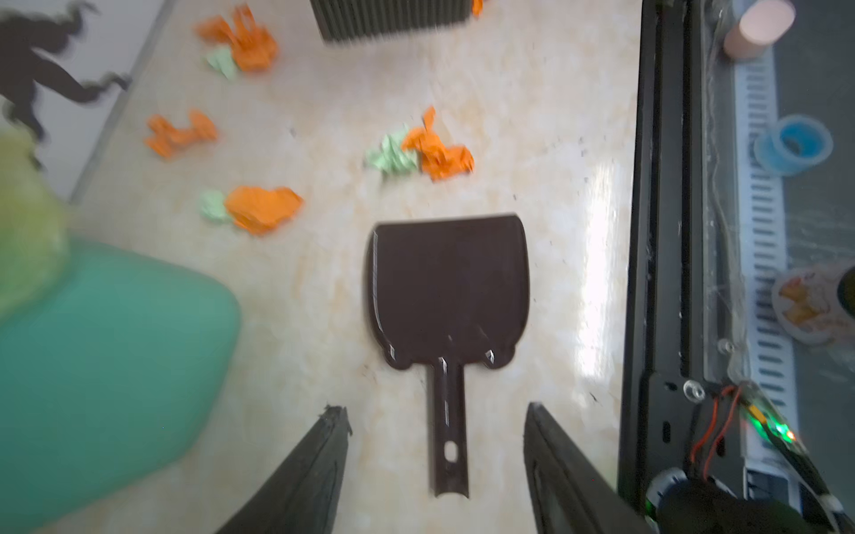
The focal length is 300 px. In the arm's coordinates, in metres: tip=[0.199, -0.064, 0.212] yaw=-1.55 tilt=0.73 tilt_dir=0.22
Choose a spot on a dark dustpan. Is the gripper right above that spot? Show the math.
Dark dustpan: at (449, 286)
Spot straight below the gripper: (467, 365)
Error right in the image: about -0.016 m
Error up in the image: about 0.073 m
Image right, in the arm's axes = (cos(yaw), sin(yaw)) = (cos(-1.55), sin(-1.55)) = (0.021, -1.000)
Image up, in the arm's axes = (-sin(yaw), cos(yaw)) = (1.000, 0.021)
Move = error right * image right + error up * image up = -0.016 * (0.021, -1.000) + 0.073 * (1.000, 0.021) = (0.073, 0.018) m
Goal = tip + move = (0.199, -0.064) + (0.073, 0.018) = (0.272, -0.046) m
Length of the move = sqrt(0.073^2 + 0.018^2) = 0.075 m
Lined up (within 0.02 m)? 0.075 >= 0.02, so no
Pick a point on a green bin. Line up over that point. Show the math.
Green bin: at (92, 346)
Spot straight below the gripper: (467, 365)
Error right in the image: about -0.221 m
Error up in the image: about 0.023 m
Image right, in the arm's axes = (cos(yaw), sin(yaw)) = (cos(-1.55), sin(-1.55)) = (0.021, -1.000)
Image up, in the arm's axes = (-sin(yaw), cos(yaw)) = (1.000, 0.021)
Move = error right * image right + error up * image up = -0.221 * (0.021, -1.000) + 0.023 * (1.000, 0.021) = (0.018, 0.221) m
Goal = tip + move = (0.199, -0.064) + (0.018, 0.221) = (0.217, 0.157) m
Length of the move = sqrt(0.018^2 + 0.221^2) = 0.222 m
Lined up already (within 0.02 m)? 0.222 >= 0.02, so no
